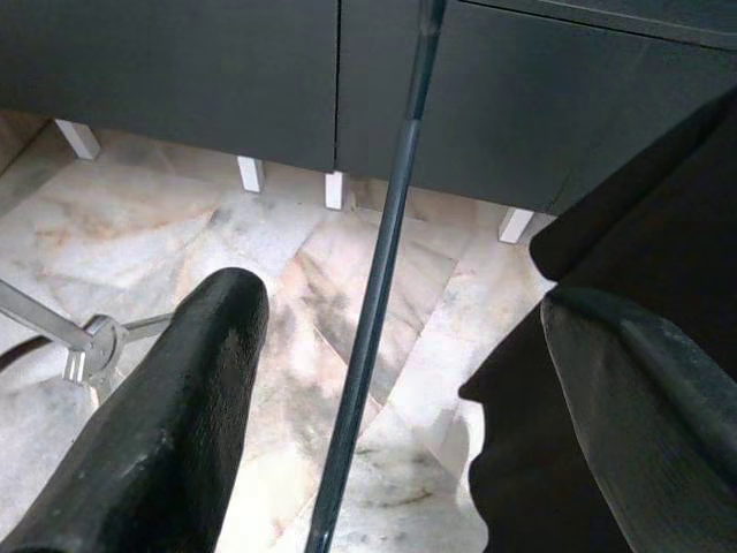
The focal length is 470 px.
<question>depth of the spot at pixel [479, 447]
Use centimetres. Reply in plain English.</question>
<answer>About 78.4 centimeters from the camera.</answer>
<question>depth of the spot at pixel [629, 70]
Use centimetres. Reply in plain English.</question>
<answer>About 56.2 centimeters from the camera.</answer>
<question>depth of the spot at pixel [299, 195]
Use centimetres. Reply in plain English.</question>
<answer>About 103.4 centimeters from the camera.</answer>
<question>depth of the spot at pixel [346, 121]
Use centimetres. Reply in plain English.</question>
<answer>About 71.4 centimeters from the camera.</answer>
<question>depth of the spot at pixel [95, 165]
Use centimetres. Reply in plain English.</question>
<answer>About 104.1 centimeters from the camera.</answer>
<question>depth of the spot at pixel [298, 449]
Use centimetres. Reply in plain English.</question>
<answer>About 76.3 centimeters from the camera.</answer>
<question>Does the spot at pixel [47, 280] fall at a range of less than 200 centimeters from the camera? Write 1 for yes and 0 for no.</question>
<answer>1</answer>
